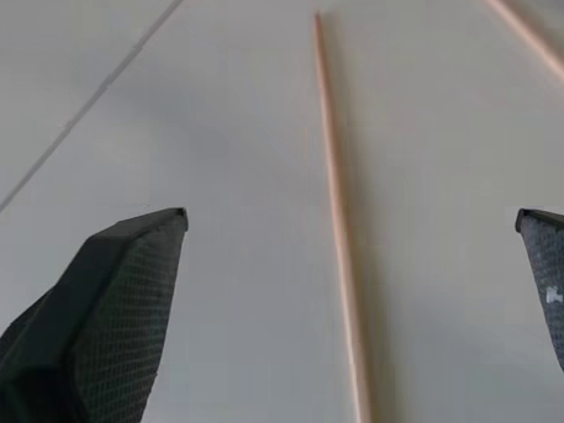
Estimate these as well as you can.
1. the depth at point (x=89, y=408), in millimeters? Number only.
63
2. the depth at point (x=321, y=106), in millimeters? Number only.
186
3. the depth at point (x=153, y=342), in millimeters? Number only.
84
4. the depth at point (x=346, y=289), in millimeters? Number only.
173
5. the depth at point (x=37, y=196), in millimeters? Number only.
194
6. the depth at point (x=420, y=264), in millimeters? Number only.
173
